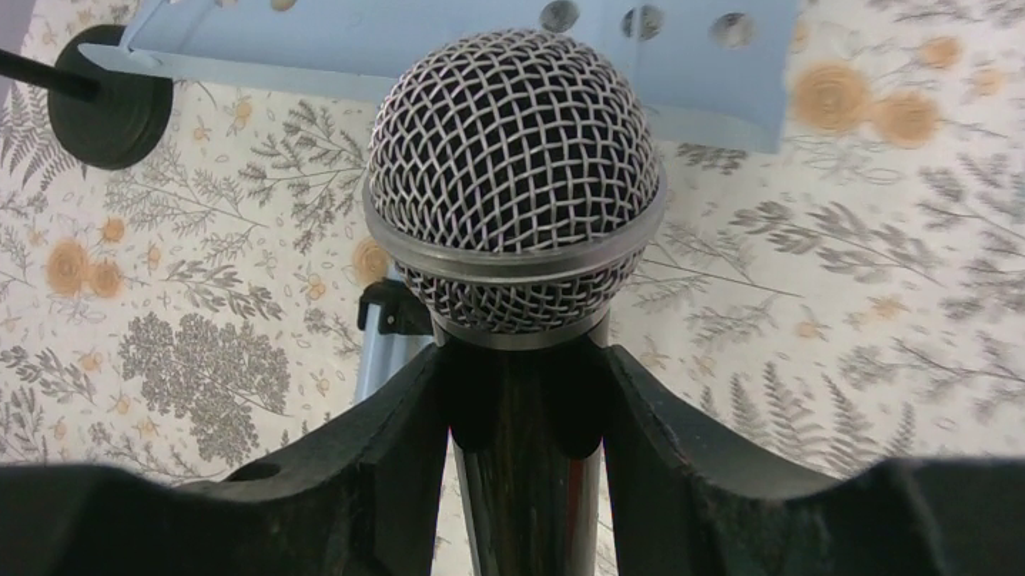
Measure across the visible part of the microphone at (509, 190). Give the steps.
Actual span ≈ 5.3 cm
Endpoints: (398, 267), (639, 102)
Apparent span = √((639 − 398)² + (267 − 102)²) = 292 px
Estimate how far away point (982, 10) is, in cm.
31.9
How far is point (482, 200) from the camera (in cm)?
10.1
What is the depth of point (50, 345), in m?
0.491
